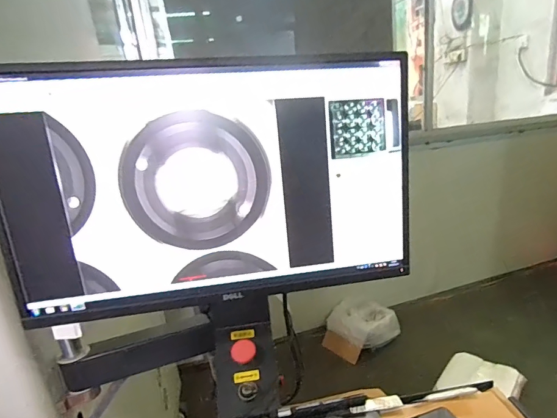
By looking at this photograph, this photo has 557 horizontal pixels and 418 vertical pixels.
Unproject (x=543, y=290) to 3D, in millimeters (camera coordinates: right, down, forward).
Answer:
(1549, 471, 2115)

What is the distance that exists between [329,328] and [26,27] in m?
1.769

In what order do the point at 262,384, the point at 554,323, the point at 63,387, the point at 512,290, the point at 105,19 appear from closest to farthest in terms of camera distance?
1. the point at 262,384
2. the point at 63,387
3. the point at 105,19
4. the point at 554,323
5. the point at 512,290

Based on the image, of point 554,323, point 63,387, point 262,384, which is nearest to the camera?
point 262,384

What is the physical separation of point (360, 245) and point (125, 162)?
13.51 inches

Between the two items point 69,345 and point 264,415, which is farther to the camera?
point 69,345

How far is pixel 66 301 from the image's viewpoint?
21.83 inches

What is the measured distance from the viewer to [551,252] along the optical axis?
2.222 meters

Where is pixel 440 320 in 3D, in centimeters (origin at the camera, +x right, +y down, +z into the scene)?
(93.4, 63.7, 212.5)

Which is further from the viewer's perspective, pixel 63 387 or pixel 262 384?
pixel 63 387

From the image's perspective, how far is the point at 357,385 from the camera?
186.3 centimetres

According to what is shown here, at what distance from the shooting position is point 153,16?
173.9 centimetres

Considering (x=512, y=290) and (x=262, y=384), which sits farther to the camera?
(x=512, y=290)

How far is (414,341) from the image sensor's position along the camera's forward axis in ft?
6.701

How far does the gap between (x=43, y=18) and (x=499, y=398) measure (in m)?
1.726

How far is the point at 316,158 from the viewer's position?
556 mm

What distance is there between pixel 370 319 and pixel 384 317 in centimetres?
7.7

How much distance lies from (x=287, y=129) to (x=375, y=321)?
1.694 meters

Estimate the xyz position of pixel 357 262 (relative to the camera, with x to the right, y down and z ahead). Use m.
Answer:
(0.123, 0.082, 0.588)

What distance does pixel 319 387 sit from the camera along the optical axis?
6.095ft

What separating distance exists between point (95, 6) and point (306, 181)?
1329mm

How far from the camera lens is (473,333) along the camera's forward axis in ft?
6.836

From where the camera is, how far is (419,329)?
6.830 feet
